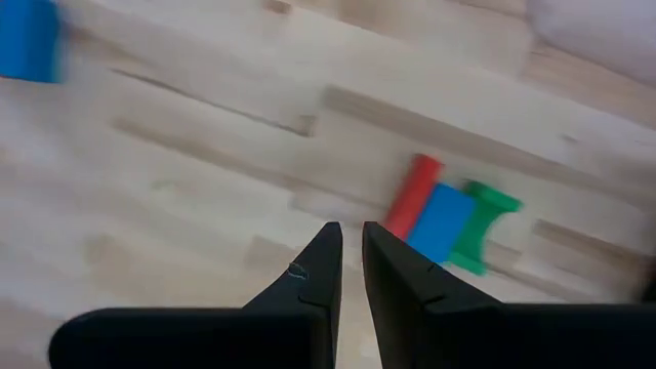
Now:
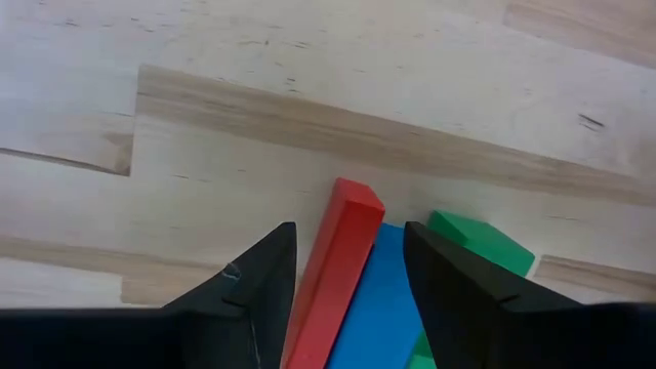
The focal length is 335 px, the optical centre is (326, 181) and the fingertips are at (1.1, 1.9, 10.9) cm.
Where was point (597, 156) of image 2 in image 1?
[572, 160]
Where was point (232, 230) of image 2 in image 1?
[356, 174]
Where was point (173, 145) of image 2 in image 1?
[336, 124]
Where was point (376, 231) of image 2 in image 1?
[435, 186]
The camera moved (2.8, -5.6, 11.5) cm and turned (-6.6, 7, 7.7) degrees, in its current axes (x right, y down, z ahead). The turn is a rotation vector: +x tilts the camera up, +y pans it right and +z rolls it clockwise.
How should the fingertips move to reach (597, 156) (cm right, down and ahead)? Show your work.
Match in image 1: (572, 160)
Lens distortion: small
Corrected for the turn = (572, 160) rotated by (6.6, -7, -7.7) degrees = (511, 96)
Disparity in x = 511 - 597 = -86 px
Pixels from centre = 511 - 326 = 185 px
Depth = (focal length * move right - pixels from centre * move ahead) / disparity = (335 * 2.8 - 185 * 11.5) / (-86) = (938 - 2127.5) / (-86) = -1189.5 / (-86) = 13.8 cm
Right of the camera ~ 11.3 cm
Down from the camera ~ -1.1 cm
From the fingertips = (right, down, depth) - fingertips = (11.3, -1.1, 13.8) - (1.1, 1.9, 10.9) = (10.2, -3.0, 2.9) cm
Between the fingers? no
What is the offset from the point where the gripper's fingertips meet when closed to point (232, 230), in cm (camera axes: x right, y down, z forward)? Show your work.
Match in image 1: (356, 174)
Lens distortion: small
Corrected for the turn = (356, 174) rotated by (6.6, -7, -7.7) degrees = (311, 134)
Disparity in y = 134 - 230 = -96 px
Pixels from centre = 134 - 181 = -47 px
Depth = (focal length * move down - pixels from centre * move ahead) / disparity = (335 * (-5.6) - (-47) * 11.5) / (-96) = (-1876 - (-540.5)) / (-96) = -1335.5 / (-96) = 13.9 cm
Right of the camera = (x - centre x) * depth / focal length = (232 - 326) * 13.9 / 335 = -3.9 cm
Down from the camera = (y - centre y) * depth / focal length = (230 - 181) * 13.9 / 335 = 2.0 cm
From the fingertips = (right, down, depth) - fingertips = (-3.9, 2.0, 13.9) - (1.1, 1.9, 10.9) = (-5.0, 0.1, 3.0) cm
Between the fingers? no
